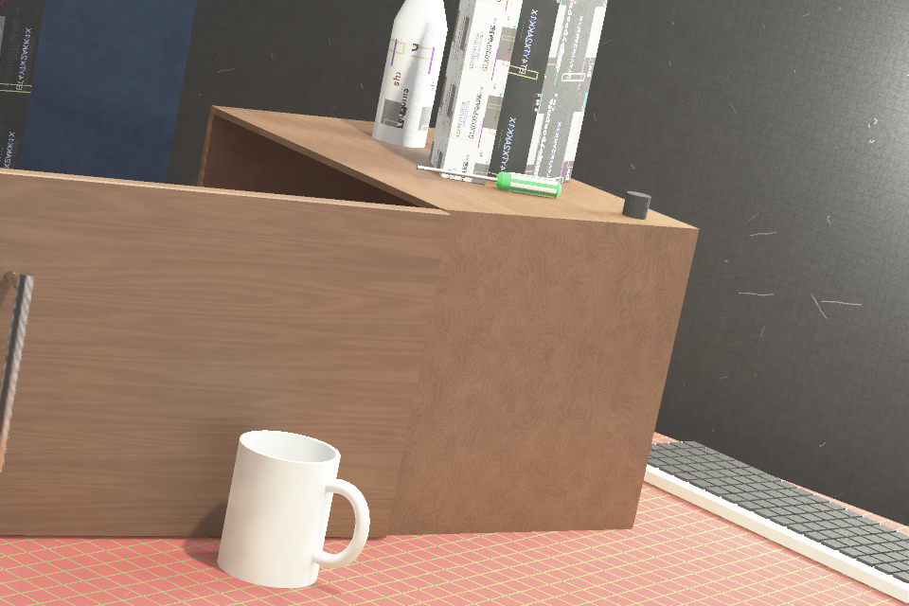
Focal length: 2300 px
How far is the mug located at (285, 510) from me, looking through this camera? A rough figure will do.
Answer: 5 feet
How far is the mug located at (285, 510) located from the keyboard located at (784, 514)? A rough figure will do.
Answer: 2 feet
For this image, determine the depth of the cap located at (636, 205). A rough figure will do.
Answer: 6 feet
Q: distance between the cap located at (636, 205) and point (89, 560)? A rough figure will do.
Answer: 2 feet
How much distance separates the camera from the screwdriver located at (512, 182)? A rough figure will do.
Answer: 6 feet
Ranking the keyboard located at (784, 514) and point (89, 560) by distance from the camera, which comes out farther?
Answer: The keyboard located at (784, 514)
How far apart are point (478, 86) and point (381, 439) in real space, point to point? A rough figure will do.
Answer: 1 foot
Say which is nearer to the lens: point (568, 528) or point (886, 191).
Answer: Point (568, 528)
